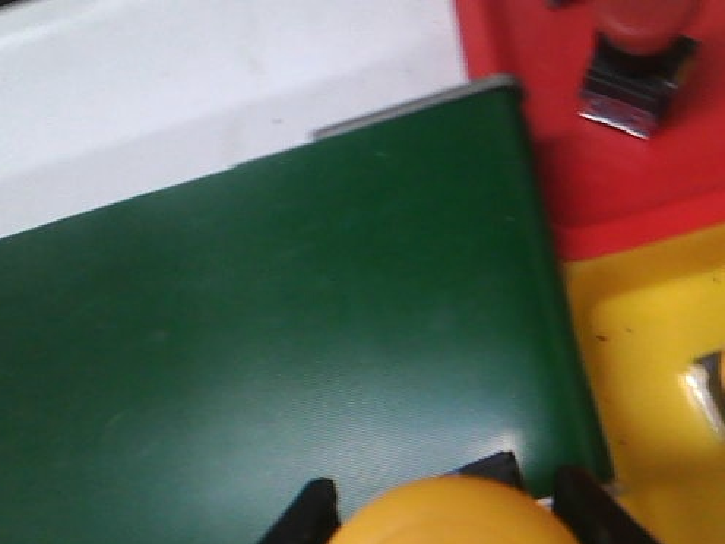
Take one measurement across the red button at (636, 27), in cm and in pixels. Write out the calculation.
True size ≈ 2.9 cm
Edge pixels: (598, 27), (683, 27)
Size in the image = 683 - 598 = 85 px
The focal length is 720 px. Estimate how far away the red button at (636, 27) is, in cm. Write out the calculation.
Distance = focal length * true size / size in the image = 720 * 2.9 / 85 = 24.6 cm
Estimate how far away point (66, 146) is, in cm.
37.3
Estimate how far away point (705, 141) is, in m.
0.315
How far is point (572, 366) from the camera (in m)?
0.240
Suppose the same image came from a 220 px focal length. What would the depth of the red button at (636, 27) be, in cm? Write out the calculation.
Distance = focal length * true size / size in the image = 220 * 2.9 / 85 = 7.5 cm
